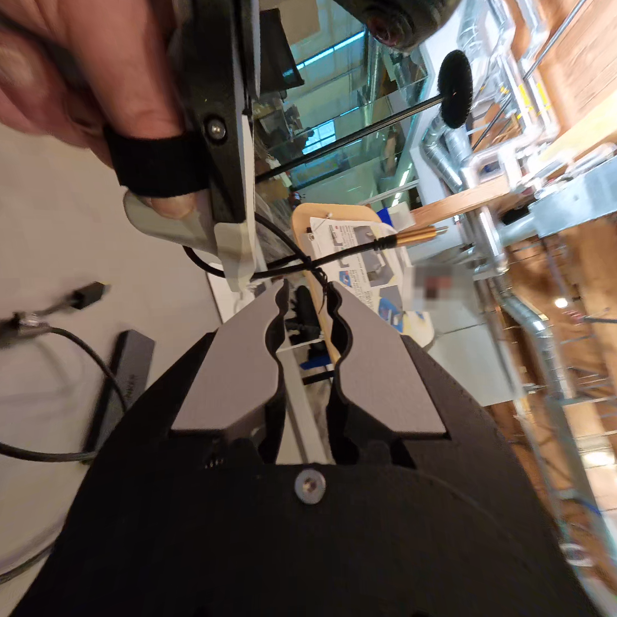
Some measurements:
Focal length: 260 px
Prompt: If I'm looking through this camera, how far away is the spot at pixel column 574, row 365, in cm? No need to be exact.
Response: Somewhere near 351cm.

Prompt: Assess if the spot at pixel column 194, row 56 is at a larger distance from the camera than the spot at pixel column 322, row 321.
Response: no

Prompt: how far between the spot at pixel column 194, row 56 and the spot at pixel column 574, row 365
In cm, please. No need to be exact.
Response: Somewhere around 507cm.

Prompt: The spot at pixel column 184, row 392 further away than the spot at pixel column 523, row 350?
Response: no

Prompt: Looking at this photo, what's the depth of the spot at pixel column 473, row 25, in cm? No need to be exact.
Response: 243cm from the camera.

